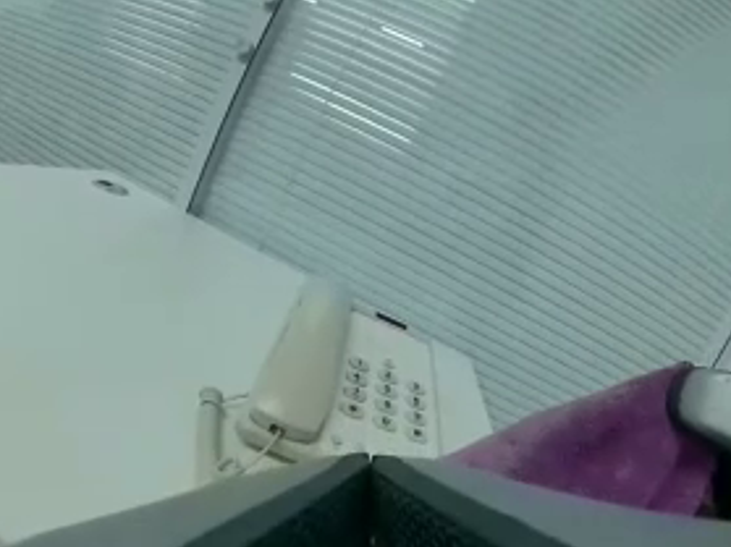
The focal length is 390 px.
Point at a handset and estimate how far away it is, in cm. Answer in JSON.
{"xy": [294, 396], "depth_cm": 27.0}
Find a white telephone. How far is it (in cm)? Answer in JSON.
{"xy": [347, 383], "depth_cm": 33.0}
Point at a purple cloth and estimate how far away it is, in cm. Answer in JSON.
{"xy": [614, 448], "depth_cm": 13.0}
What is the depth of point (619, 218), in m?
0.648
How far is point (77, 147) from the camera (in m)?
0.758
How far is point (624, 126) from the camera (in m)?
0.623
